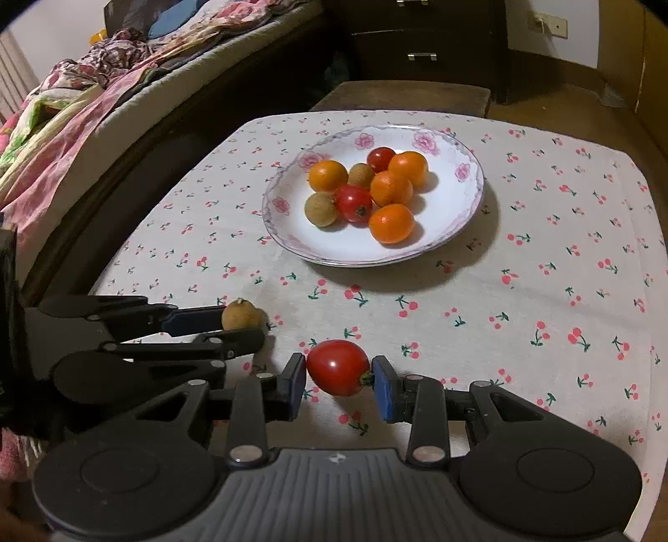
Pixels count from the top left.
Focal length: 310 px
<question>If you measured straight from the white flowered plate seen at (468, 200) to the red tomato seen at (338, 367) with a ruler, what would you get in cm?</question>
<answer>I get 16.3 centimetres.</answer>
<question>How far does the camera sit from the brown stool seen at (401, 96) in cm?</question>
<answer>Around 41.9 centimetres.</answer>
<question>how far between the brown stool seen at (401, 96) and the spot at (346, 32)
Answer in cm.</question>
<answer>The distance is about 65.8 centimetres.</answer>
<question>Which one's nearer, the red tomato seen at (338, 367) or the white flowered plate seen at (468, 200)?</question>
<answer>The red tomato is nearer the lens.</answer>
<question>I want to know how far the spot at (427, 160) is from the loose brown longan seen at (244, 316). Answer in cm.</question>
<answer>19.8 centimetres or so.</answer>
<question>From where this photo was taken, how far away is the spot at (442, 94) in cm?</question>
<answer>Approximately 40.0 centimetres.</answer>
<question>What's the camera's distance to the spot at (155, 390) in cm?</question>
<answer>That's 10.9 centimetres.</answer>
<question>Depth to the spot at (238, 258), please. Answer in cm.</question>
<answer>I'd say 27.9 centimetres.</answer>
